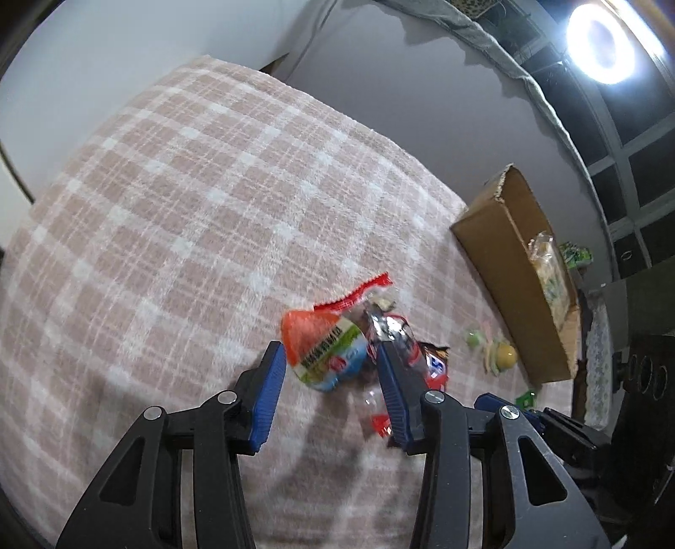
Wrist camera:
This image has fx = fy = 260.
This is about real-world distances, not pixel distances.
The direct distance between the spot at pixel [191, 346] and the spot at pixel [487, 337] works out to 24.1 cm.
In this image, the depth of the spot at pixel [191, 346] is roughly 11.1 cm.
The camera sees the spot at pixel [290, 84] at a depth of 53.8 cm.
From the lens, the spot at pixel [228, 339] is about 12.1 cm away.
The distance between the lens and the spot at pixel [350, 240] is 17.6 cm.
